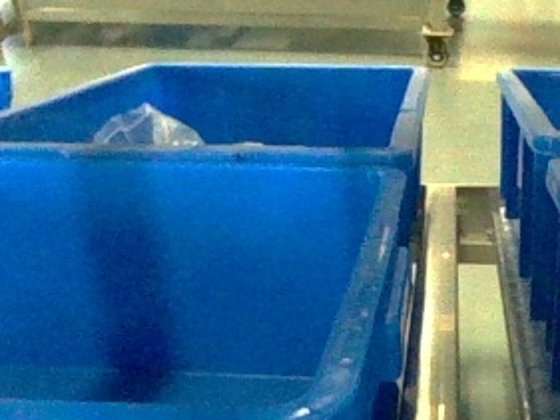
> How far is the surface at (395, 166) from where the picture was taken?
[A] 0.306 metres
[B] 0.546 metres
[B]
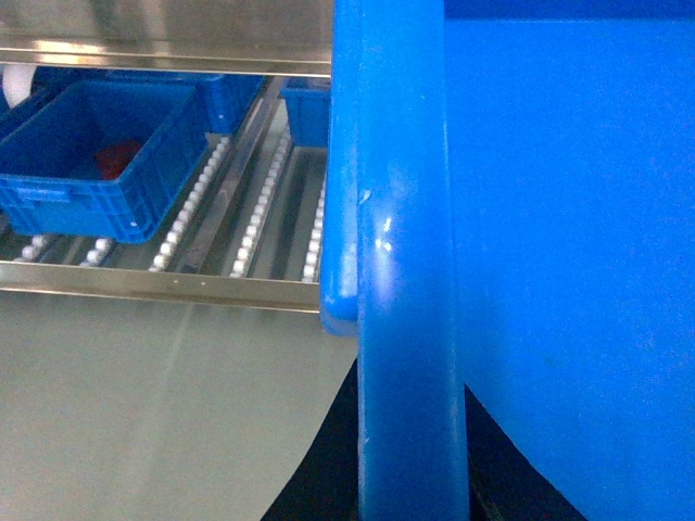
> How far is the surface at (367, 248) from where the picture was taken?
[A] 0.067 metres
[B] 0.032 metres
[A]
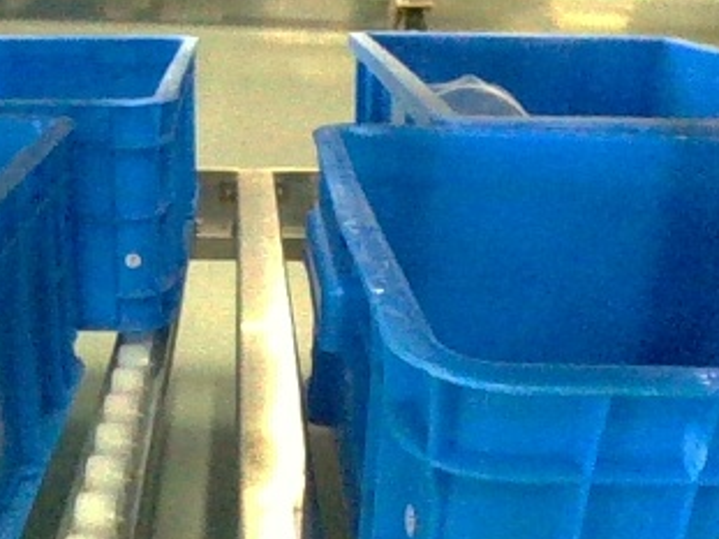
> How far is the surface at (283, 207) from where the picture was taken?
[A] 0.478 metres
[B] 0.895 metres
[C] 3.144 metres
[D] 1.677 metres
[B]
